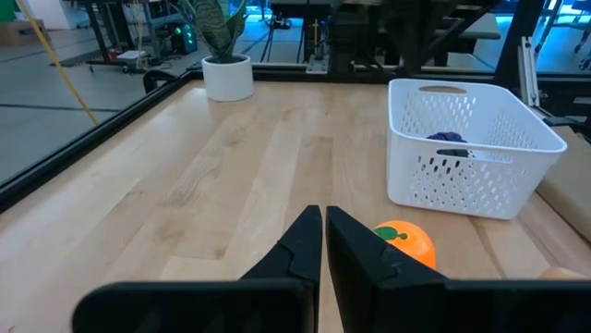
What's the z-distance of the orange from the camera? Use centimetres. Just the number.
22.9
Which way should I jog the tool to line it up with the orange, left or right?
right
